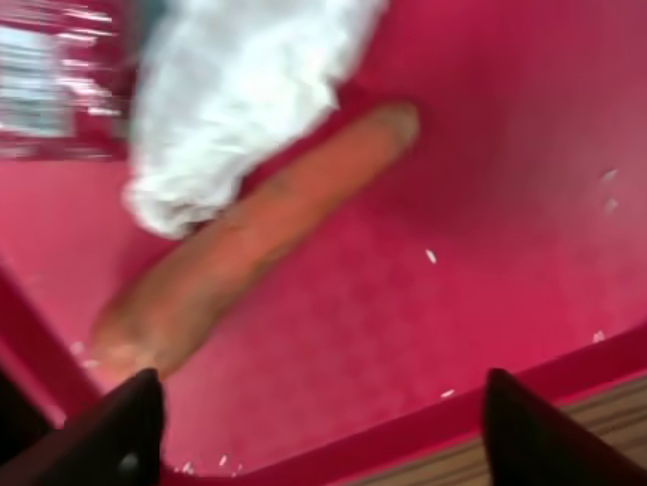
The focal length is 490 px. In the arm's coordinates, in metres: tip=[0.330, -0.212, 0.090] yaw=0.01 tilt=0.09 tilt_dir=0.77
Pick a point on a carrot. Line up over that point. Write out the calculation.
Carrot: pixel (252, 236)
Going straight down, the gripper lands at: (310, 232)
Gap right in the picture ≈ -0.019 m
Gap up in the picture ≈ 0.001 m
Picture right, in the arm's axes = (cos(yaw), sin(yaw)) = (cos(0.01), sin(0.01)) = (1.000, 0.010)
Picture up, in the arm's axes = (-sin(yaw), cos(yaw)) = (-0.010, 1.000)
Move = gap right × picture right + gap up × picture up = -0.019 × (1.000, 0.010) + 0.001 × (-0.010, 1.000) = (-0.019, 0.001) m
Goal = tip + move = (0.330, -0.212) + (-0.019, 0.001) = (0.311, -0.211) m
Length of the move = √((-0.019)² + 0.001²) = 0.019 m
Lined up before the move (within 0.02 m)? 0.019 < 0.02, so yes
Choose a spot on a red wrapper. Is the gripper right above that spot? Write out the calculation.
Red wrapper: pixel (14, 55)
Going straight down, the gripper lands at: (310, 232)
Gap right in the picture ≈ -0.074 m
Gap up in the picture ≈ 0.060 m
Picture right, in the arm's axes = (cos(yaw), sin(yaw)) = (cos(0.01), sin(0.01)) = (1.000, 0.010)
Picture up, in the arm's axes = (-sin(yaw), cos(yaw)) = (-0.010, 1.000)
Move = gap right × picture right + gap up × picture up = -0.074 × (1.000, 0.010) + 0.060 × (-0.010, 1.000) = (-0.075, 0.059) m
Goal = tip + move = (0.330, -0.212) + (-0.075, 0.059) = (0.255, -0.153) m
Length of the move = √((-0.075)² + 0.059²) = 0.095 m
Lined up (within 0.02 m)? 0.095 ≥ 0.02, so no
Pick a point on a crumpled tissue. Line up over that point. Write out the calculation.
Crumpled tissue: pixel (252, 73)
Going straight down, the gripper lands at: (310, 232)
Gap right in the picture ≈ -0.016 m
Gap up in the picture ≈ 0.053 m
Picture right, in the arm's axes = (cos(yaw), sin(yaw)) = (cos(0.01), sin(0.01)) = (1.000, 0.010)
Picture up, in the arm's axes = (-sin(yaw), cos(yaw)) = (-0.010, 1.000)
Move = gap right × picture right + gap up × picture up = -0.016 × (1.000, 0.010) + 0.053 × (-0.010, 1.000) = (-0.017, 0.053) m
Goal = tip + move = (0.330, -0.212) + (-0.017, 0.053) = (0.313, -0.159) m
Length of the move = √((-0.017)² + 0.053²) = 0.056 m
Lined up before the move (within 0.02 m)? 0.056 ≥ 0.02, so no
